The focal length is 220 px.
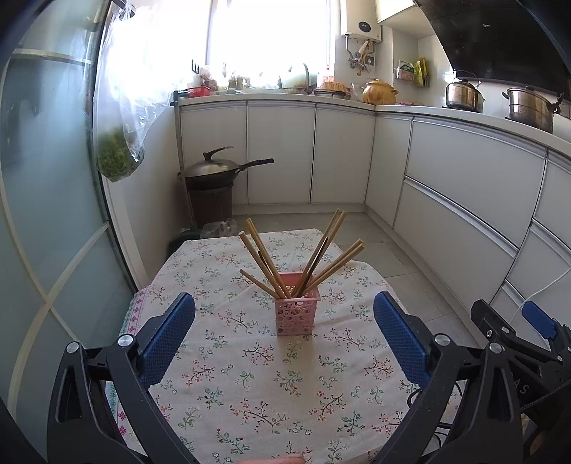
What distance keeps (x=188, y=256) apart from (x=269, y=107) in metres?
0.96

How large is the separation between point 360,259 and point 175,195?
1.03m

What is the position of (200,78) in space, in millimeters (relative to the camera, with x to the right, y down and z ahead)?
(-676, -1229, 1333)

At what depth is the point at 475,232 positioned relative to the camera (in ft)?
1.89

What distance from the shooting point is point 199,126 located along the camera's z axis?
1092 mm

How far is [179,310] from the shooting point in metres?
0.09

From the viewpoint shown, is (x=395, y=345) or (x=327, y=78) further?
(x=327, y=78)

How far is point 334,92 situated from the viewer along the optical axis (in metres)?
1.22

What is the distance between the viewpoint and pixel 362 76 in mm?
1470

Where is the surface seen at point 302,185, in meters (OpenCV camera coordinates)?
(0.107, -0.305, 1.370)

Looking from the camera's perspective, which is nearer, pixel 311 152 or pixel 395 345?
pixel 395 345

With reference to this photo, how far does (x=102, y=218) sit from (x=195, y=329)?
1.060ft

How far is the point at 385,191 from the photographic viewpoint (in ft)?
3.98

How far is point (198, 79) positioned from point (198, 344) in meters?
1.78

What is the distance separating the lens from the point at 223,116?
3.578 ft

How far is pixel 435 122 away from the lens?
69.7cm

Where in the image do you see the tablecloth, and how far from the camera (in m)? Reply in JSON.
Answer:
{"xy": [250, 375], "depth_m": 0.306}

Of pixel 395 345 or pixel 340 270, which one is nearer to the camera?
pixel 395 345

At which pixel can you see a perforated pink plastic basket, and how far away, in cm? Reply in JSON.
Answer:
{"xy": [295, 314], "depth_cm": 35.7}
